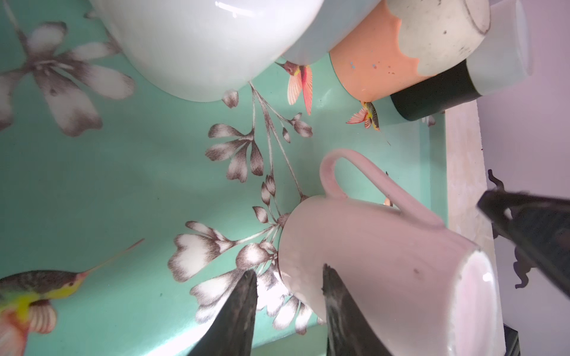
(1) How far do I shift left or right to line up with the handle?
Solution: right by 6.6 cm
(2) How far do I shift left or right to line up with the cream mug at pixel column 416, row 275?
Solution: right by 5.6 cm
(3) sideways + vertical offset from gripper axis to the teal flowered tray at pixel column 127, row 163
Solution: left by 8.8 cm / up by 4.2 cm
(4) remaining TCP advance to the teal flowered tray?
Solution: 3.7 cm
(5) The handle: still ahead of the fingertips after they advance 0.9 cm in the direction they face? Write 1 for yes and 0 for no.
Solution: 1
